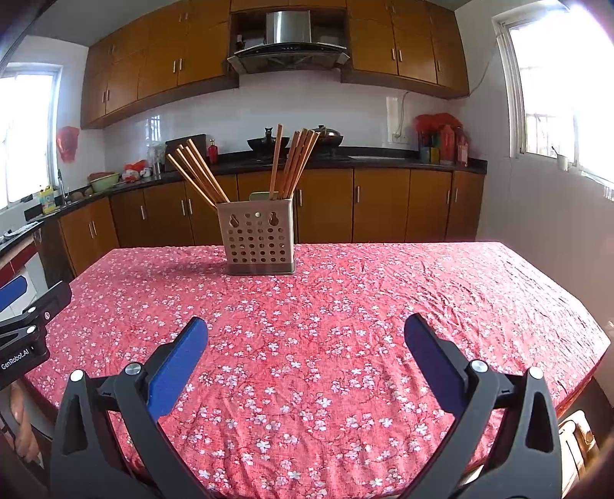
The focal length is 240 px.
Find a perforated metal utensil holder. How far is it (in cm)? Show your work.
Pixel: (256, 229)
Opposite edges: (222, 239), (293, 236)
Apparent span = √((293 - 222)² + (239 - 236)²) = 71 px
Physical span ≈ 13.1 cm
Distance = focal length × physical span / apparent span = 240 × 13.1 / 71 = 44.3 cm
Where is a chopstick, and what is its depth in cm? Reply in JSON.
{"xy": [205, 198], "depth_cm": 39.0}
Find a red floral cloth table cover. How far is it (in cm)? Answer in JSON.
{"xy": [307, 395], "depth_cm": 21.3}
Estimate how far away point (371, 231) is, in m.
1.664
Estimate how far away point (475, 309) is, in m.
0.313
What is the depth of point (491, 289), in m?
0.355
